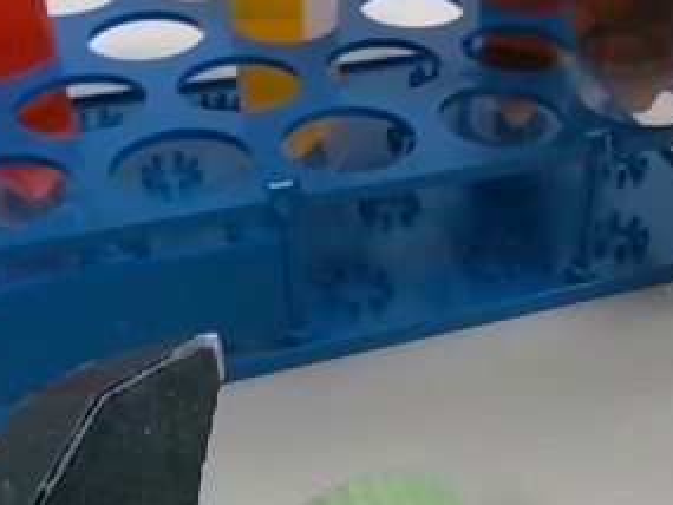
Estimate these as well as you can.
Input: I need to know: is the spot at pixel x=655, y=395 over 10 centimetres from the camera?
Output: Yes
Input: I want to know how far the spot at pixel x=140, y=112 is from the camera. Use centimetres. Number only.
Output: 21.4
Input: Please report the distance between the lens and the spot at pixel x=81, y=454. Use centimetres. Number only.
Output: 7.2
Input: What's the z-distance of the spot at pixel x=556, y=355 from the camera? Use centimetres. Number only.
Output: 20.3
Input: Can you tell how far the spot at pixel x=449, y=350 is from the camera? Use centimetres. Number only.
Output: 20.8
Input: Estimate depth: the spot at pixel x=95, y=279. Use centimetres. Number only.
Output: 18.4
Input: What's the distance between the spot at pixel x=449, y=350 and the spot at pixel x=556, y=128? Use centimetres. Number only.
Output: 5.5
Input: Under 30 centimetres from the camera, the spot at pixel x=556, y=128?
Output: Yes
